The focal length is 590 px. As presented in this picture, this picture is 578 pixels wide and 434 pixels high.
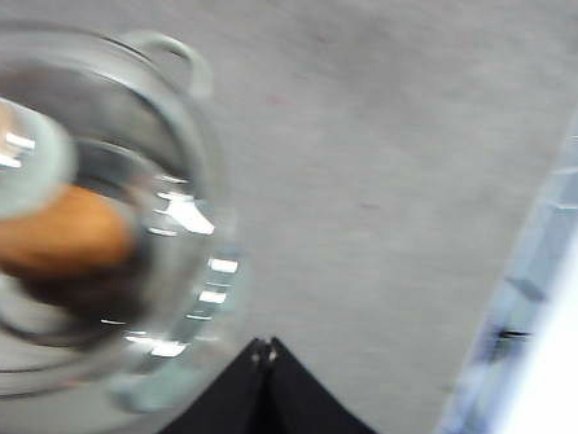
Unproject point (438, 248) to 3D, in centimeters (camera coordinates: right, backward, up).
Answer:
(12.8, -50.8, -2.7)

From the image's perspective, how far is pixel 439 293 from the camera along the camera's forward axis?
489 millimetres

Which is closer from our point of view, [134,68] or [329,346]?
[134,68]

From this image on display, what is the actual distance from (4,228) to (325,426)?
0.308 m

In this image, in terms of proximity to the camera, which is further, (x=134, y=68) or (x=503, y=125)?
(x=503, y=125)

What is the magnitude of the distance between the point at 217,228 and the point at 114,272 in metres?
0.090

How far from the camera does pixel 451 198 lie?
0.531 metres

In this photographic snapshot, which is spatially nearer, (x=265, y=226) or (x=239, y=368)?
(x=239, y=368)

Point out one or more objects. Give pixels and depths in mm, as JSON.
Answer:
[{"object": "lid", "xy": [36, 205], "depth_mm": 306}]

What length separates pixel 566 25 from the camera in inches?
25.03

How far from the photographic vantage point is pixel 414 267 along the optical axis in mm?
498

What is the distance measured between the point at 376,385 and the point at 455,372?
2.49 inches

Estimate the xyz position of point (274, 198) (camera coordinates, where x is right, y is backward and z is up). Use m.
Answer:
(-0.013, -0.515, 0.016)

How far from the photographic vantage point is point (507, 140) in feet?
1.853

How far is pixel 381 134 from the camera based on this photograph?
1.829 ft

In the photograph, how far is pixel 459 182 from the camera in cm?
54.0

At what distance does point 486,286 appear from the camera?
19.49 inches

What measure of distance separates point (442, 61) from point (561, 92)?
0.388 feet
